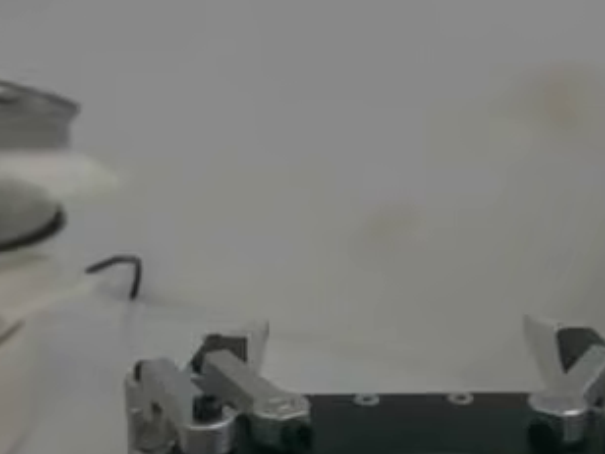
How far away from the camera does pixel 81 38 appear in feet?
2.261

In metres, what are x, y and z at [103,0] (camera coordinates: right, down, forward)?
(-0.204, -0.233, 0.679)

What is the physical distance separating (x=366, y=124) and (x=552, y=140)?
19.6 centimetres

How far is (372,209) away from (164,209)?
0.223 metres

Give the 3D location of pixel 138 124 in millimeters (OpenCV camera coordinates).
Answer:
(-171, -108, 701)

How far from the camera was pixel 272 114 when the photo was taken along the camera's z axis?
68.1 centimetres

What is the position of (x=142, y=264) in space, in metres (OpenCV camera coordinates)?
(-0.171, 0.039, 0.734)

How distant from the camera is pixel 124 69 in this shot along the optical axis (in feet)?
2.263

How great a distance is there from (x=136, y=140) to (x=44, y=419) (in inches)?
12.57

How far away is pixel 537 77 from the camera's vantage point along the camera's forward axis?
644 mm

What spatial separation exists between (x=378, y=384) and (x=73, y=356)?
271 millimetres

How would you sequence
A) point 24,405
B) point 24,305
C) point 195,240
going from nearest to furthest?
1. point 24,305
2. point 24,405
3. point 195,240

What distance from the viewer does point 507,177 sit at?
2.189ft

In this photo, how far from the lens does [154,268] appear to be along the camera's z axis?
73.4 cm

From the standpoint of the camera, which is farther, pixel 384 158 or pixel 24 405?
pixel 384 158

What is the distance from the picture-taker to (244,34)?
2.194ft

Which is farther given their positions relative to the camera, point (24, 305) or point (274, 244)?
point (274, 244)

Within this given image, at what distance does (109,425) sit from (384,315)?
0.326 metres

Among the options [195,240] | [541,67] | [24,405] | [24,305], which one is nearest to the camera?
[24,305]

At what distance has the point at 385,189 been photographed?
2.247 ft

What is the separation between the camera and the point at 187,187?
2.330 feet

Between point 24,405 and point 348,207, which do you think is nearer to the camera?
point 24,405

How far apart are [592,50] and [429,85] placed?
17.2cm
